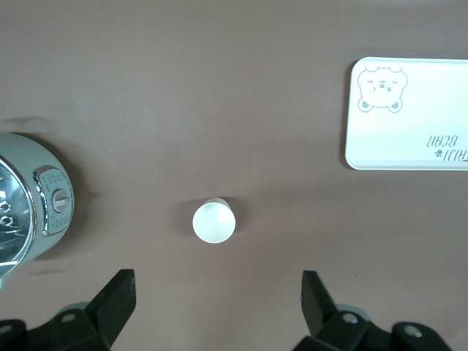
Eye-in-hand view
Gripper needs to face the rice cooker located at <36, 190>. What's the shift across and up/down?
a. right: 31 cm and up: 2 cm
b. left: 31 cm and up: 2 cm
Answer:
b
What's the depth to the rice cooker located at <36, 190>?
a. 95 cm
b. 45 cm
Answer:
b
